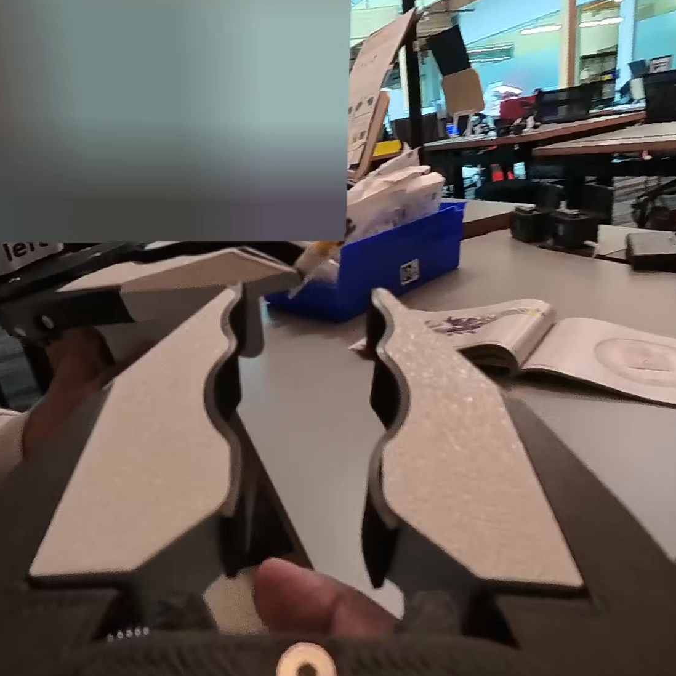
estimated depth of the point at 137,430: 3 in
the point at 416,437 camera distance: 3 in
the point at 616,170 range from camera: 87 in
